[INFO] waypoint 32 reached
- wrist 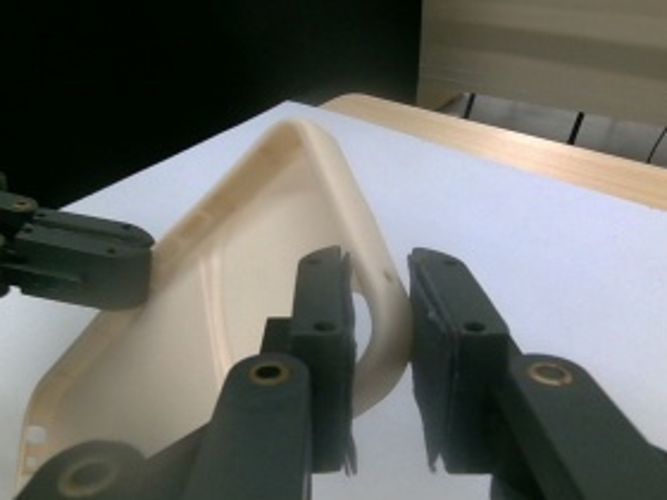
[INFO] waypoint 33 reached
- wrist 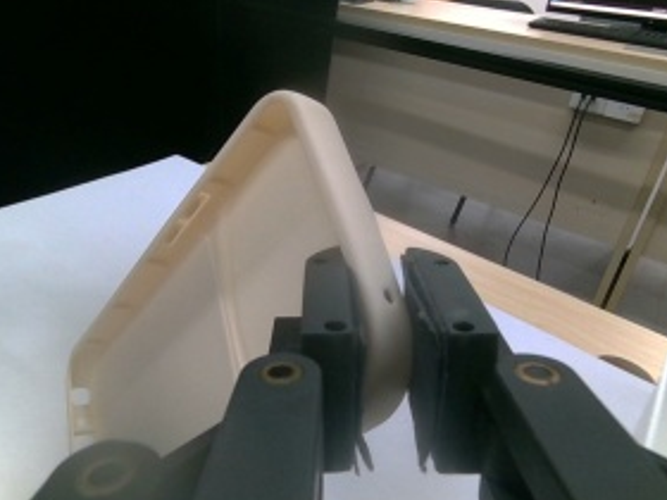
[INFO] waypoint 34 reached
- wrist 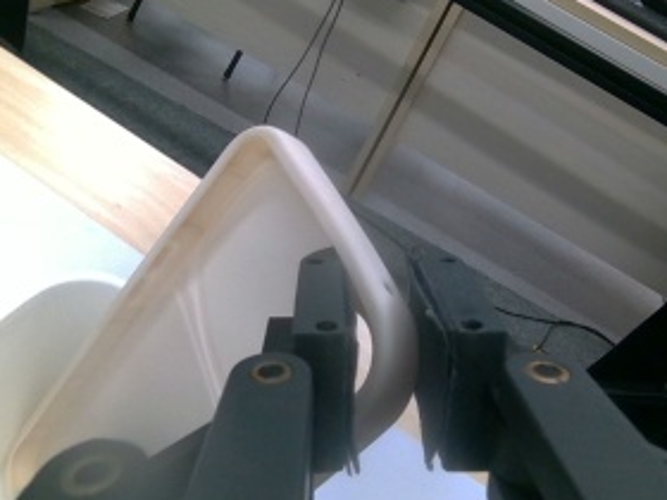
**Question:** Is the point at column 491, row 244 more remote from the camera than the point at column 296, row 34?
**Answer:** Yep.

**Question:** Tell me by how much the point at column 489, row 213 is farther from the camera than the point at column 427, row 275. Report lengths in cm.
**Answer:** 175.1

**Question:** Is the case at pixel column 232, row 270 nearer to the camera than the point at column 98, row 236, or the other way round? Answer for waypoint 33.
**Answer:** case at pixel column 232, row 270

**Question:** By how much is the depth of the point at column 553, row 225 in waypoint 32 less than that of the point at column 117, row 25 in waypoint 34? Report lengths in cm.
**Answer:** 143.0

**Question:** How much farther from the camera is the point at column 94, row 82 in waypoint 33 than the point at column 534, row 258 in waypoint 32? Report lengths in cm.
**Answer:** 80.1

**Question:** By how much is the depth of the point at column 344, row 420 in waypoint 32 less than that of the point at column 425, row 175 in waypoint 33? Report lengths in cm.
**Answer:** 164.1

